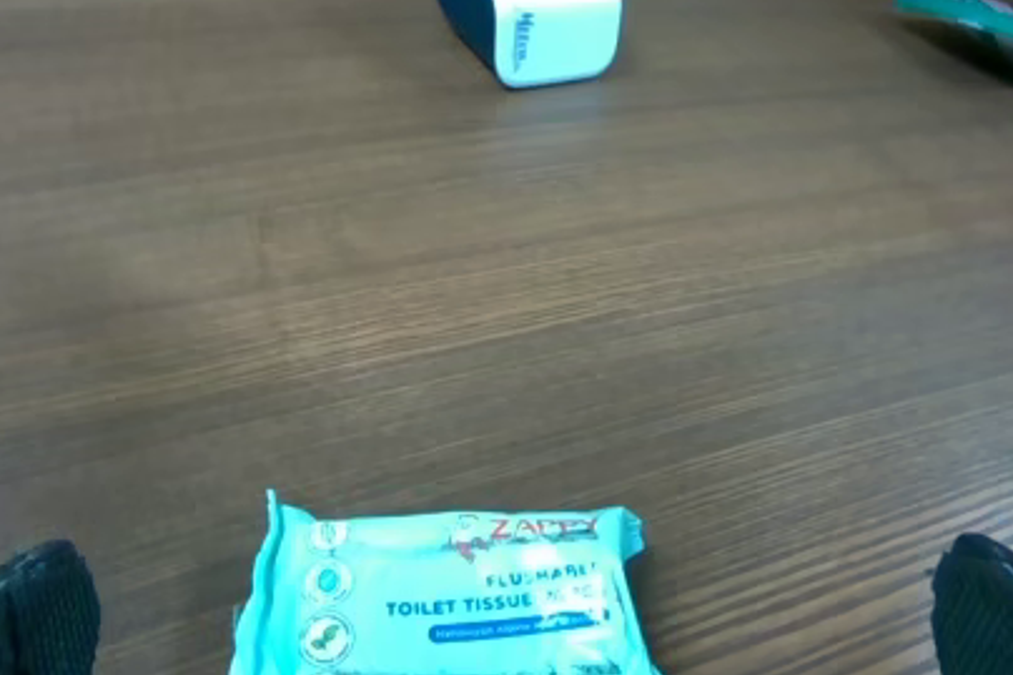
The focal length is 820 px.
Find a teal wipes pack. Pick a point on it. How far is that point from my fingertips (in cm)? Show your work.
Where the fingertips would meet: pixel (510, 584), depth ≈ 9.5 cm
Teal wipes pack: pixel (442, 628), depth ≈ 21.9 cm
Forward = object depth − fingertip depth = 21.9 − 9.5 = 12.4 cm
Right of the fingertips ≈ -2.0 cm
Down from the fingertips ≈ 5.6 cm
Straight-line distance = √(forward² + right² + down²) = √(12.4² + (-2.0)² + 5.6²) = 13.8 cm
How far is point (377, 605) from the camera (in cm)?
22.0
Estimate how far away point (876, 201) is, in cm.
46.3
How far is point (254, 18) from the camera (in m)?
0.522
